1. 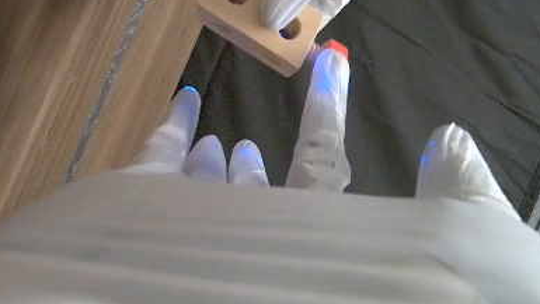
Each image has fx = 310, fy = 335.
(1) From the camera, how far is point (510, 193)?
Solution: 68.4cm
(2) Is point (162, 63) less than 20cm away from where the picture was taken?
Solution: no
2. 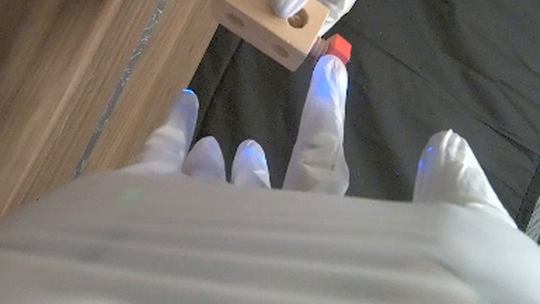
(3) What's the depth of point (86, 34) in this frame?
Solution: 27.7cm
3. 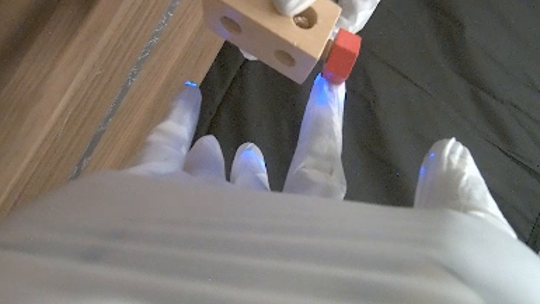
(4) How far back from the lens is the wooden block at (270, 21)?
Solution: 13.4cm
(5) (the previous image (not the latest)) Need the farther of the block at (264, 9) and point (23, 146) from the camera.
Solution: point (23, 146)
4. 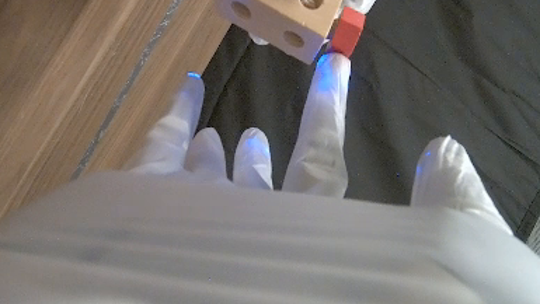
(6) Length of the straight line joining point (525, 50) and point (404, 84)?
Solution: 31.2cm
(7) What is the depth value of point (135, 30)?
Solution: 35.3cm
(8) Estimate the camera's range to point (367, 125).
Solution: 67.8cm
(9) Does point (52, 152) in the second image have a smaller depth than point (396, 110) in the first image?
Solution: yes
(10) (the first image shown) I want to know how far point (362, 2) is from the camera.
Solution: 62.0cm
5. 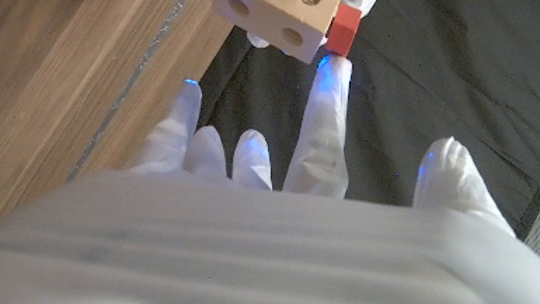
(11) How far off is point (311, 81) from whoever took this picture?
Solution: 68.2cm
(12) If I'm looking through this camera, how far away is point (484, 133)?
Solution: 71.1cm
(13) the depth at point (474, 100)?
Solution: 71.0cm
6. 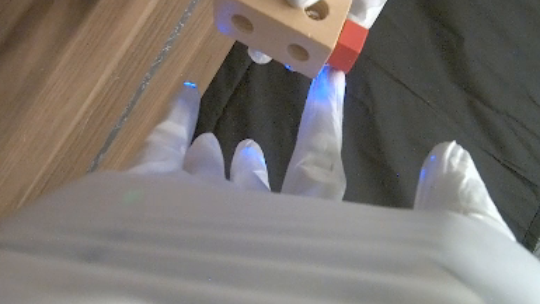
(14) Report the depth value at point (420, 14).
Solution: 71.2cm
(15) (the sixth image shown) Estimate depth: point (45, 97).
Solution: 27.0cm
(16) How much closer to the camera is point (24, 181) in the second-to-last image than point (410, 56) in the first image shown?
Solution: 30.3cm
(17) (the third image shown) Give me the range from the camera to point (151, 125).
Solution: 51.0cm
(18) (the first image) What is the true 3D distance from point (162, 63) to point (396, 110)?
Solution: 46.2cm
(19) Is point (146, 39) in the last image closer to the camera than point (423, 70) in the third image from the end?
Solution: yes
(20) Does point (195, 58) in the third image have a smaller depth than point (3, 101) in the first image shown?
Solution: no
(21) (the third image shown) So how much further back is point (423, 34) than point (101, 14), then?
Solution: 40.8cm
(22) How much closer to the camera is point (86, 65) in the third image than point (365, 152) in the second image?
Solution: 37.6cm
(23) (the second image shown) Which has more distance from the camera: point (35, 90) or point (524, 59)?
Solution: point (524, 59)
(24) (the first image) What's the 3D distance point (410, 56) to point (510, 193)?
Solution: 37.3cm
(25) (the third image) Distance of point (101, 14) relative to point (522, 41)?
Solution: 87.2cm
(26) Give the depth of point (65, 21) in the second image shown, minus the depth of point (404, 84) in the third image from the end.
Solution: -43.4cm
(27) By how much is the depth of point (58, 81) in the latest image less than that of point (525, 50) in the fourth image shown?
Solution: 42.8cm
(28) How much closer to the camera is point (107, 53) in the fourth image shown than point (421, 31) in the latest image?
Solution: 37.9cm
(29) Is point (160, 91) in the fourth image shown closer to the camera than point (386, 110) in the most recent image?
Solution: yes
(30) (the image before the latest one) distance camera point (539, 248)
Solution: 133.9cm
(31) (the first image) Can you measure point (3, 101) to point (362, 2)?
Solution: 59.9cm
